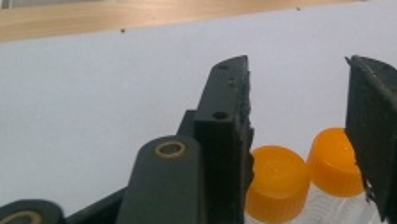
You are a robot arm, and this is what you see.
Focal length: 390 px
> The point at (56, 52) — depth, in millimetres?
roughly 352mm
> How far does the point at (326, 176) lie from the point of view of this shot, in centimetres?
roughly 9.9cm
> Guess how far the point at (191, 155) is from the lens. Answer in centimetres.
roughly 7.2cm
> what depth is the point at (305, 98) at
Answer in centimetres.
roughly 31.8cm
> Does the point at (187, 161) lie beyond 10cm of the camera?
no
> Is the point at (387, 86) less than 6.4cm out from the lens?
no
